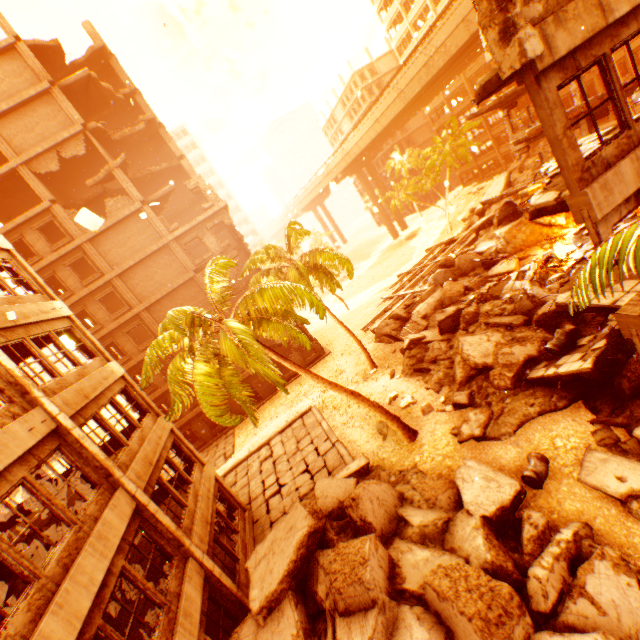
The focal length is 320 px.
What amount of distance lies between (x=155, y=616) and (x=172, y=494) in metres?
3.31

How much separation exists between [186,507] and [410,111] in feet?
181

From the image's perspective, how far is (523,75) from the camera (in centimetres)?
588

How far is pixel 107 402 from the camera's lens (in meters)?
11.2

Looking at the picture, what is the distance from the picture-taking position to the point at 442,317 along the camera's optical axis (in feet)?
56.2

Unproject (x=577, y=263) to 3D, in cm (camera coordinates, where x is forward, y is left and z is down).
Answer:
(1003, -807, -177)

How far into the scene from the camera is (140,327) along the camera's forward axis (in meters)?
34.4

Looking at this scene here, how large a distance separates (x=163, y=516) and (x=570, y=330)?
1485 centimetres

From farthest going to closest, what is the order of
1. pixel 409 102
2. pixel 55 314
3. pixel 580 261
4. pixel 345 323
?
pixel 409 102 > pixel 345 323 > pixel 55 314 > pixel 580 261

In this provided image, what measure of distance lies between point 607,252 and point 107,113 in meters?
36.4

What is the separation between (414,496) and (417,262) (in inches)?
1216

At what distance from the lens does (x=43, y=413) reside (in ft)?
26.6

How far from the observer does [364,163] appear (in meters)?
64.8

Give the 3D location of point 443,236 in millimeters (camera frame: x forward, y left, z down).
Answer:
(49812, -19225, -12998)

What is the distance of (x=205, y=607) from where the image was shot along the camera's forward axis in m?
8.87

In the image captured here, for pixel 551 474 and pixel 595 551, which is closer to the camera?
pixel 595 551

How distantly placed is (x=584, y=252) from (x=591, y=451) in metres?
6.02

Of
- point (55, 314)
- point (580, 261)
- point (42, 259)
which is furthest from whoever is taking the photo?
point (42, 259)

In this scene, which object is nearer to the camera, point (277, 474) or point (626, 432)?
point (626, 432)

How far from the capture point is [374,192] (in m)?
66.1

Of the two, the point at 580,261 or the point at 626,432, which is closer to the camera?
the point at 626,432

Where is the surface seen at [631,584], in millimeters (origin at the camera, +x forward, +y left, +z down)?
(6449, -6278, 5331)

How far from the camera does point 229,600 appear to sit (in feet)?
32.7
